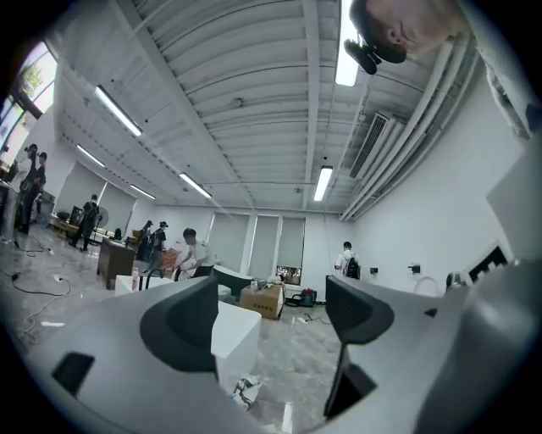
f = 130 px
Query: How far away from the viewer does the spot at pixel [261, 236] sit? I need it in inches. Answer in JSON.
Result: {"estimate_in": 158}
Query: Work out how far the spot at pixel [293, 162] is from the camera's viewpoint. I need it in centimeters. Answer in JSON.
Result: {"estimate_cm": 231}
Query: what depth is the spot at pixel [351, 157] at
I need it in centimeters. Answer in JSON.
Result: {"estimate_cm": 192}
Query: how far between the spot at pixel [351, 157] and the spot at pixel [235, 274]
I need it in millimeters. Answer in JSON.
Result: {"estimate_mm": 3729}
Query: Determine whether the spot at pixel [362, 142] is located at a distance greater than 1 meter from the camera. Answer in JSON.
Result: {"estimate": true}
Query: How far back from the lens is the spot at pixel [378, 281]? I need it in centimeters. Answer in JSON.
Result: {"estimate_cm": 197}
